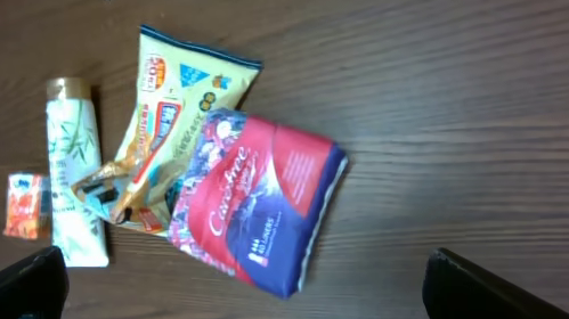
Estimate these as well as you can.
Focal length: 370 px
For the white Pantene tube to be centred across the width of the image, it must move to the right.
Direction to move the gripper sideways, toward the packet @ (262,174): right.
